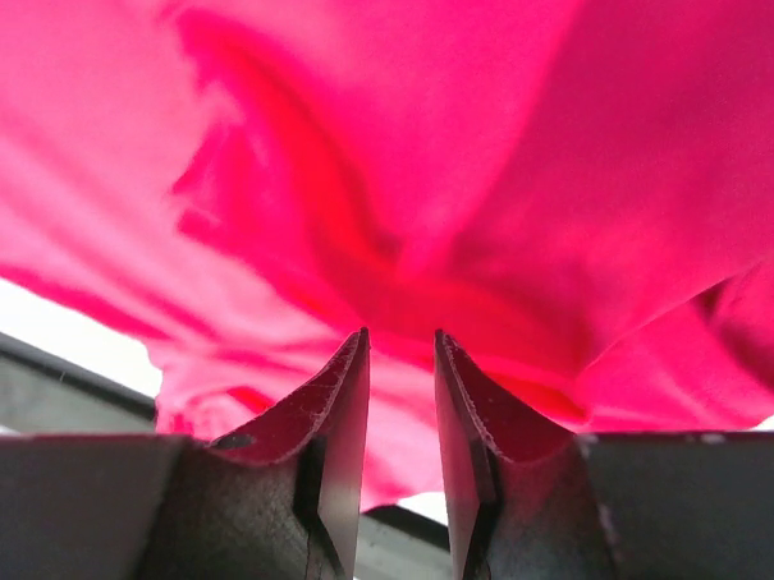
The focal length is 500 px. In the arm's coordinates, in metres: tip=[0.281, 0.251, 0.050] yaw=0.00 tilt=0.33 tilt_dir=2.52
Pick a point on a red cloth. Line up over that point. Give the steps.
Red cloth: pixel (553, 165)
Spot straight below the gripper: (426, 275)
Gap right in the picture ≈ 0.035 m
Gap up in the picture ≈ 0.047 m
Picture right, in the arm's axes = (cos(yaw), sin(yaw)) = (cos(0.00), sin(0.00)) = (1.000, 0.000)
Picture up, in the arm's axes = (-sin(yaw), cos(yaw)) = (0.000, 1.000)
Move = gap right × picture right + gap up × picture up = 0.035 × (1.000, 0.000) + 0.047 × (0.000, 1.000) = (0.035, 0.047) m
Target = tip + move = (0.281, 0.251) + (0.035, 0.047) = (0.316, 0.298) m
Length of the move = √(0.035² + 0.047²) = 0.059 m
Lined up to begin with (within 0.02 m)? 0.059 ≥ 0.02, so no
